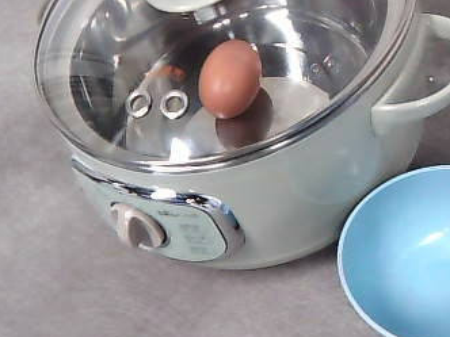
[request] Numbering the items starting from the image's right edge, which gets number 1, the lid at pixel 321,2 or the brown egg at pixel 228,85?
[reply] the lid
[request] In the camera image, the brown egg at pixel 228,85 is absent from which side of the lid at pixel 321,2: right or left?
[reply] right
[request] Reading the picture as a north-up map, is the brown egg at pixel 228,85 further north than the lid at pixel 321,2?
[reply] no
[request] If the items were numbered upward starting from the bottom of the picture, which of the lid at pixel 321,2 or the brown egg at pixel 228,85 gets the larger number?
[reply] the lid
